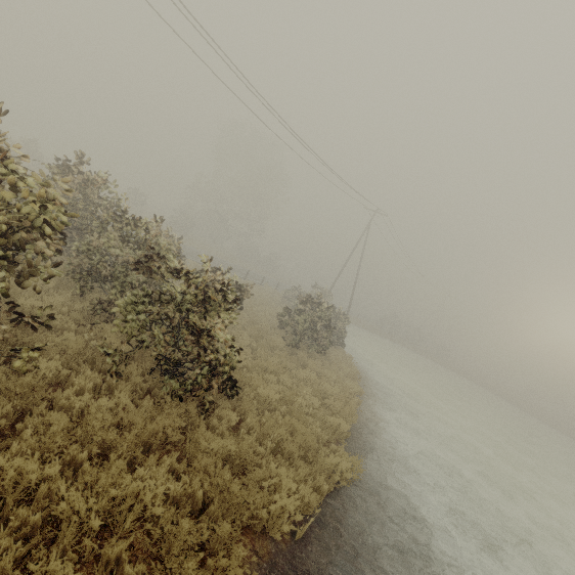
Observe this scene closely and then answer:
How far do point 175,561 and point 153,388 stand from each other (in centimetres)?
406

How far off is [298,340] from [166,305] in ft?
31.0

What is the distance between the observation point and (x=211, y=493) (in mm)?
4687

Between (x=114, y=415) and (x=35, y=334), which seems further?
(x=35, y=334)

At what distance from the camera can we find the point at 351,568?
17.3 feet

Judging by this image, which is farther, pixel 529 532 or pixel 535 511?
pixel 535 511

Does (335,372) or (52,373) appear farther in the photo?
(335,372)

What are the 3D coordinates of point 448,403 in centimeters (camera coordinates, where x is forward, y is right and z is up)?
(2460, 1209, -878)

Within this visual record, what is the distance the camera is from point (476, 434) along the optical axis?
63.9 feet

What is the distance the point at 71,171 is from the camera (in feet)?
32.6

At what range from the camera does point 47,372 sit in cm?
534

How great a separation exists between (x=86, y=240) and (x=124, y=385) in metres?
5.08

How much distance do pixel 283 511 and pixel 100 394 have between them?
3.96 meters

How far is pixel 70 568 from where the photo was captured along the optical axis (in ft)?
9.78

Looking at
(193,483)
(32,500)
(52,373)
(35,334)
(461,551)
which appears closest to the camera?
(32,500)

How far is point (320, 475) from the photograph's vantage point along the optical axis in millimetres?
6885

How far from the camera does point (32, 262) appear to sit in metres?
4.62

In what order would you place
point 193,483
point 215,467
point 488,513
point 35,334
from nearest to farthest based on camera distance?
point 193,483
point 215,467
point 35,334
point 488,513
